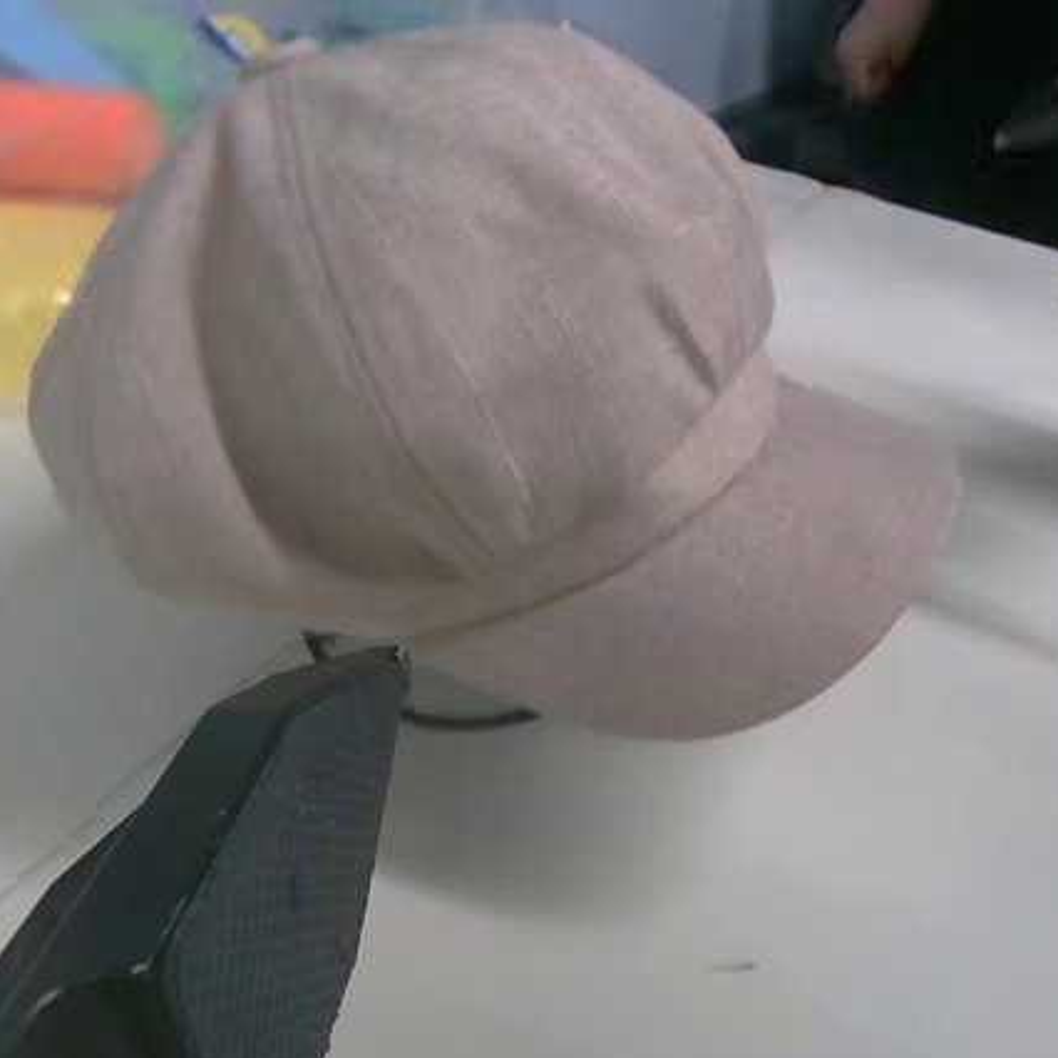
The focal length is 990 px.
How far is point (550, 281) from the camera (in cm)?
18.1
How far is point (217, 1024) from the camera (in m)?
0.062
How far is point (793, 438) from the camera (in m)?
0.227
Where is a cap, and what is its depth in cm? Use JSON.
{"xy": [408, 366], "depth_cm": 17.4}
